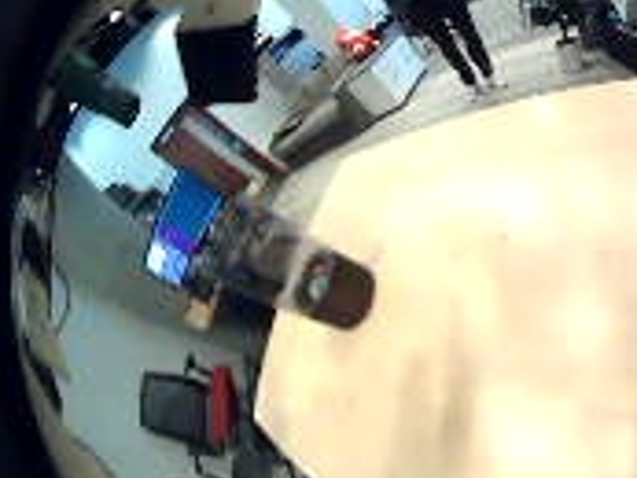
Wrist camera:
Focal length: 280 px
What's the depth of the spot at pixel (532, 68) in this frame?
145.3 cm
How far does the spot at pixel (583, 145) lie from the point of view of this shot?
24.5 cm
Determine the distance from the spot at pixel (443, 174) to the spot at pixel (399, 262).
18.1 cm
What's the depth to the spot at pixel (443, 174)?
46.7 cm
